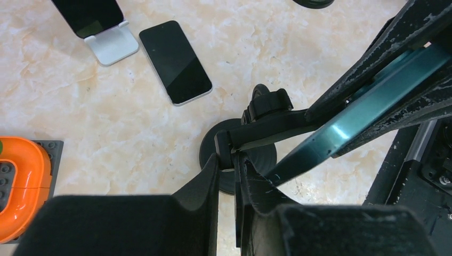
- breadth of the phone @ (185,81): 2.7 inches
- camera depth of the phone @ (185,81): 14.4 inches
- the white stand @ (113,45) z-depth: 14.5 inches
